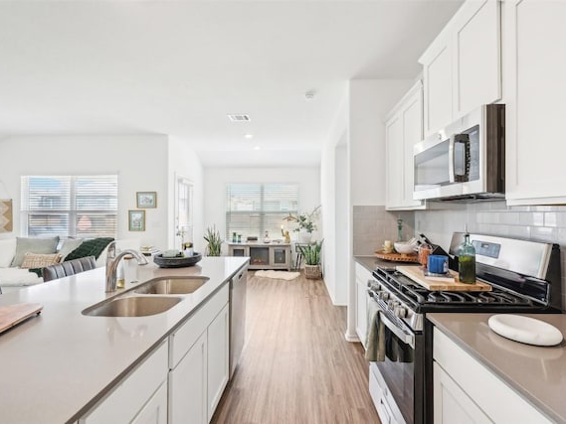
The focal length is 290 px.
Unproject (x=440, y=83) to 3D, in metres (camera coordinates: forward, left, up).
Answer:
(1.73, -0.94, 0.77)

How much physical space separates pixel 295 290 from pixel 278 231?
2.32 m

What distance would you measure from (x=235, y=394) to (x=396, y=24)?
2.89 metres

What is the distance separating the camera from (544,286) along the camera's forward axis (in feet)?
4.05

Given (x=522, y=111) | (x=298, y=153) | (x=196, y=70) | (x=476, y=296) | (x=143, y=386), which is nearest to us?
(x=143, y=386)

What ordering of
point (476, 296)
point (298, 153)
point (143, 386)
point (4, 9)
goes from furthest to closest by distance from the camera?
point (298, 153), point (4, 9), point (476, 296), point (143, 386)

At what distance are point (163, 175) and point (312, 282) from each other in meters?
3.28

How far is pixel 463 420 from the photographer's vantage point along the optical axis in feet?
3.24

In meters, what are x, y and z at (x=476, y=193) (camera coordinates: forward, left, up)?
(1.30, -0.88, 0.09)

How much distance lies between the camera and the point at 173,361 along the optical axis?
117cm

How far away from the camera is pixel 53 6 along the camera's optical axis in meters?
1.97

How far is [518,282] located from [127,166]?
537 centimetres

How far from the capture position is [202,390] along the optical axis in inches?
60.5

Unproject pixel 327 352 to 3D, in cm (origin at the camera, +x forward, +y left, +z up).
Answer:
(271, -42, -131)

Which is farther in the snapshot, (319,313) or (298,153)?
(298,153)

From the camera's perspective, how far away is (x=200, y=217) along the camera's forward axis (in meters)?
6.87

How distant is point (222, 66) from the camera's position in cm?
269

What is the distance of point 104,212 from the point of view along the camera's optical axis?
5.11 m

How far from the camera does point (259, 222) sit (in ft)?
23.4

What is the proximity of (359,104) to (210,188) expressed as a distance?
495cm

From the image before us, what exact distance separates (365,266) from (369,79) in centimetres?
188

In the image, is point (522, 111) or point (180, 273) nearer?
point (522, 111)

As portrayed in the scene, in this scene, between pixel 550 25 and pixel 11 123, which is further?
pixel 11 123
